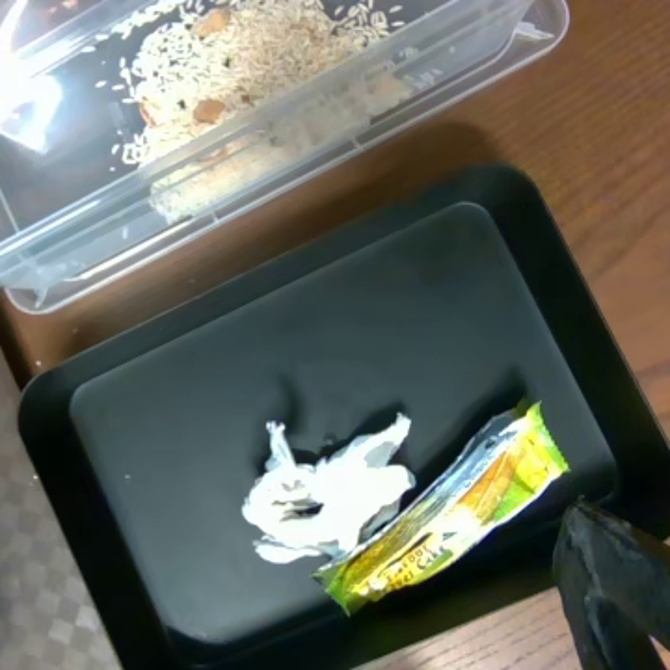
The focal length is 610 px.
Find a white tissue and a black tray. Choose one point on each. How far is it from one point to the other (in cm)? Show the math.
White tissue: at (321, 505), depth ≈ 30.1 cm
Black tray: at (425, 315), depth ≈ 30.9 cm
Offset in the image plane ≈ 10.9 cm
Depth offset = 30.9 - 30.1 = 0.8 cm
Distance = sqrt(offset in the image plane^2 + depth offset^2) = sqrt(10.9^2 + 0.8^2) = 10.9 cm
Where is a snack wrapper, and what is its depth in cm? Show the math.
Position in the image: (510, 464)
Opposite edges: (343, 607), (545, 431)
Apparent span = sqrt((545 - 343)^2 + (607 - 431)^2) = 268 px
Actual span ≈ 13.1 cm
Depth = focal length * actual span / apparent span = 610 * 13.1 / 268 = 29.8 cm
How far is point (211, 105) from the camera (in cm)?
31.9
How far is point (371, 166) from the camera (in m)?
0.318
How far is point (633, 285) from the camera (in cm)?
29.8
